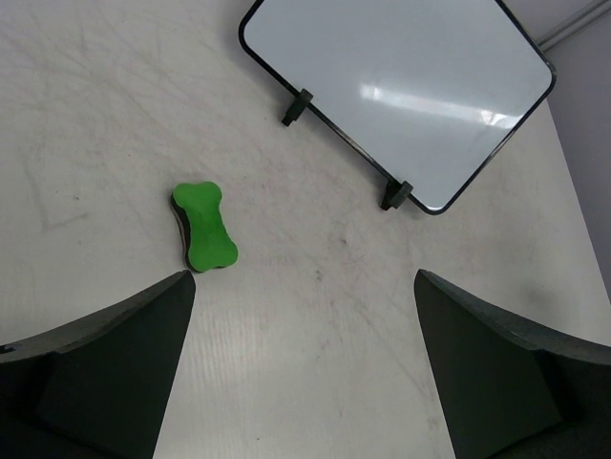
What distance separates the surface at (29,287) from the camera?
24 cm.
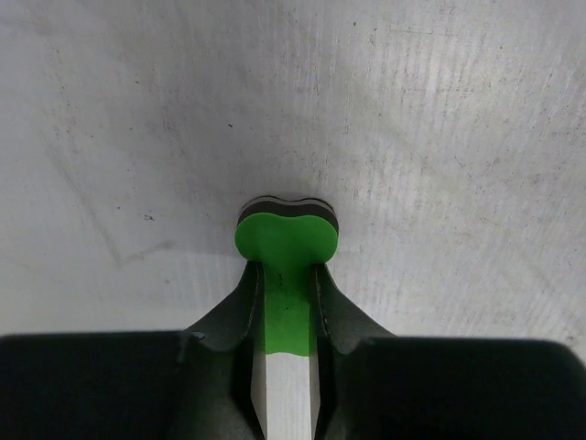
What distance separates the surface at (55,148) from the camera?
13 cm.
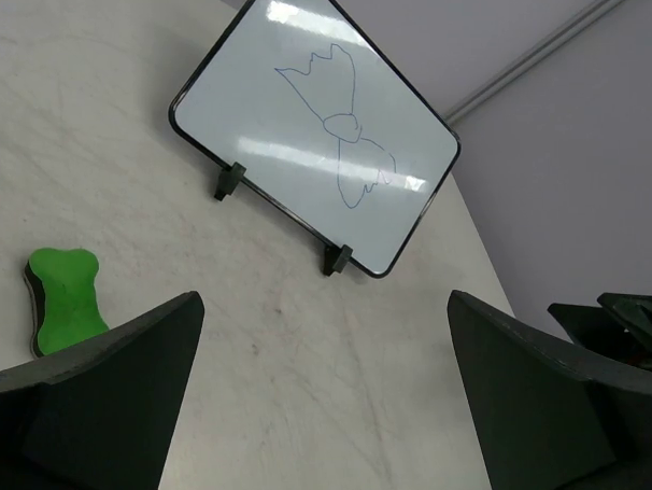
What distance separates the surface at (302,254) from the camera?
46 cm.
